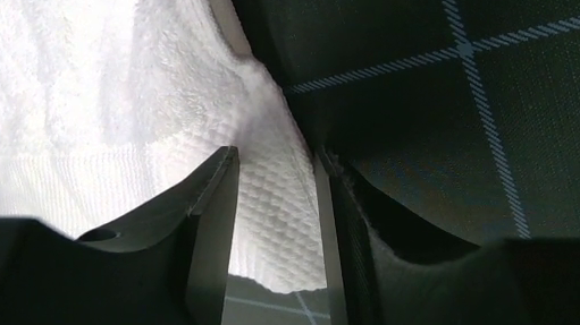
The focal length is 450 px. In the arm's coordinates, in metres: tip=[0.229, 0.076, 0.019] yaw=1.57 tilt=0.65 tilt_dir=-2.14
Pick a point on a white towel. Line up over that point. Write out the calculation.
White towel: at (82, 77)
Going straight down, the gripper lands at: (285, 149)
Error right in the image ≈ -0.102 m
Error up in the image ≈ 0.002 m
Image right, in the arm's axes = (cos(yaw), sin(yaw)) = (cos(1.57), sin(1.57)) = (0.001, 1.000)
Image up, in the arm's axes = (-sin(yaw), cos(yaw)) = (-1.000, 0.001)
Move = error right × image right + error up × image up = -0.102 × (0.001, 1.000) + 0.002 × (-1.000, 0.001) = (-0.002, -0.102) m
Target = tip + move = (0.229, 0.076) + (-0.002, -0.102) = (0.227, -0.026) m
Length of the move = √((-0.002)² + (-0.102)²) = 0.102 m
Lined up to begin with (within 0.02 m)? 0.102 ≥ 0.02, so no
